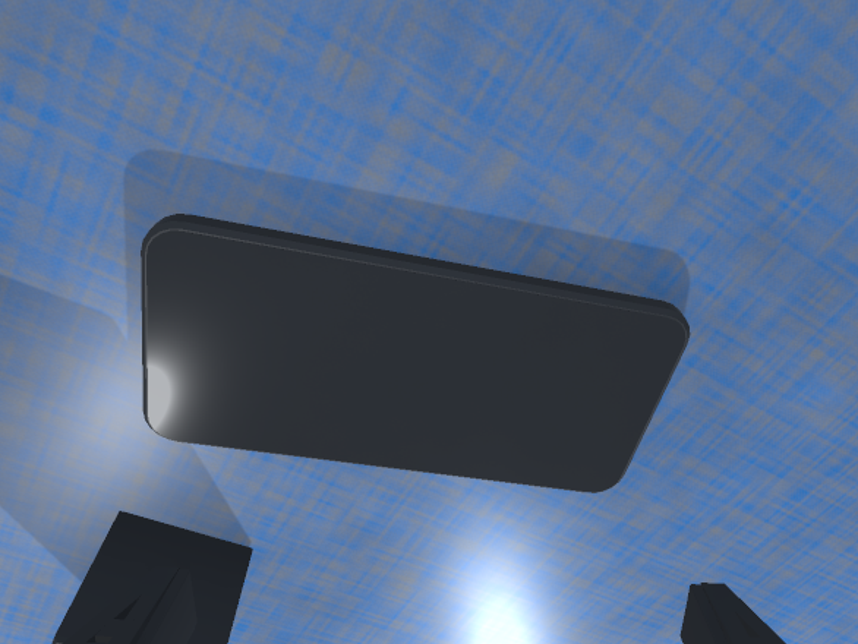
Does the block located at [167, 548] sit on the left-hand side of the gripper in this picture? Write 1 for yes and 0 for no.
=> 1
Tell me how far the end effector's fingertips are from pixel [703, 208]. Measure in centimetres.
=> 12.4 cm.
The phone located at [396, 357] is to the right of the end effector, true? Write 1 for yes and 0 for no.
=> 0
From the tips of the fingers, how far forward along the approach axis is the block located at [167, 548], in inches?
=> Estimated 3.2 in.
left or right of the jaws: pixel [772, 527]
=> Right for pixel [772, 527].
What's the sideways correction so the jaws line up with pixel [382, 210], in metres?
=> Roughly 0.018 m to the left.
